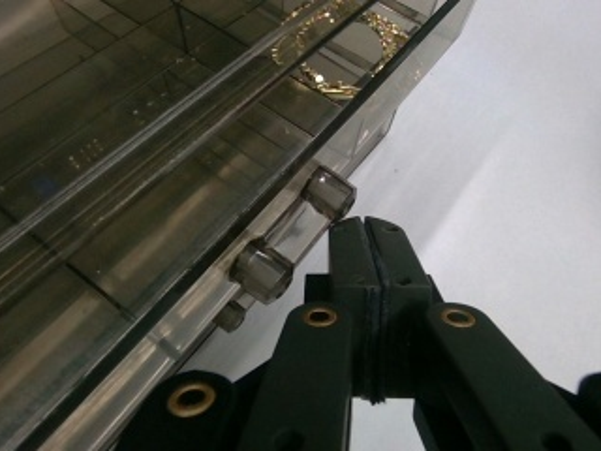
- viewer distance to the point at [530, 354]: 18cm
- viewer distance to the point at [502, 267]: 20cm
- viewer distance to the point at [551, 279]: 19cm
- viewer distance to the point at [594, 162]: 23cm
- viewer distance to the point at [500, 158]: 23cm
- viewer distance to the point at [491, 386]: 5cm
